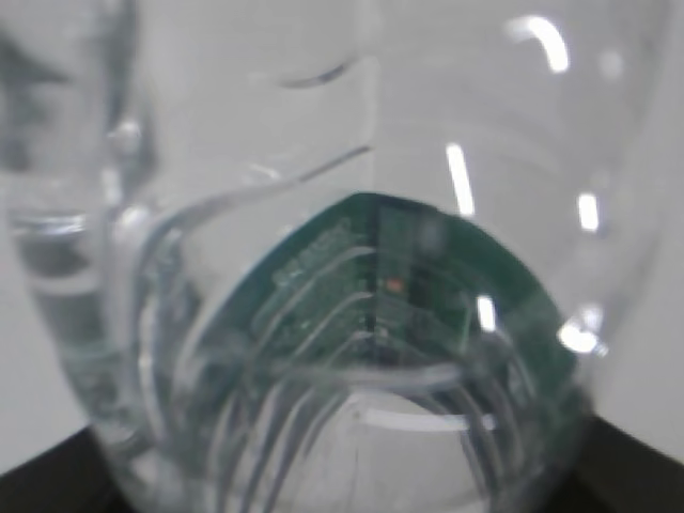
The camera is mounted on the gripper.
What's the camera depth reading for point (44,436) in inches? -> 13.0
What's the range from the camera to point (43,371) in inches? -> 12.9
How far is point (633,391) away from point (43,371) in inches? -> 12.9
Say the depth of point (41,382). [inches] -> 12.9
Is point (27,304) located more distant from the camera compared to point (633,391)? Write 1 for yes and 0 for no. -> 1
How far is point (641,425) from point (41,382) in inches? -> 13.1
Would point (37,347) be farther from the viewpoint than point (641,425)? Write 1 for yes and 0 for no. -> 1
